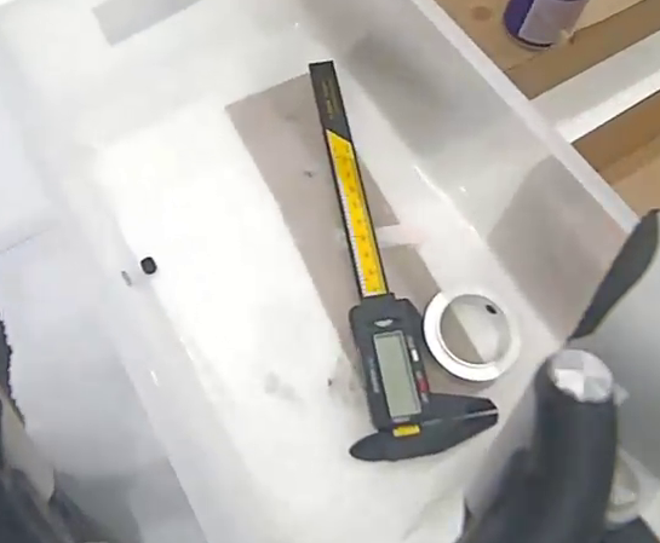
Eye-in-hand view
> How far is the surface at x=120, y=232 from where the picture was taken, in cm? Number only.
32.3
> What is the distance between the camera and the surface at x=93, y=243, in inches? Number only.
8.8
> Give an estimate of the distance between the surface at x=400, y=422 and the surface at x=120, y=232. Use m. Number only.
0.182
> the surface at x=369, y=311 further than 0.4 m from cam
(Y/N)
N
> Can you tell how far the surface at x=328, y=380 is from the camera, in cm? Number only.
30.4
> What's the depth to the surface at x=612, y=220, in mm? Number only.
238
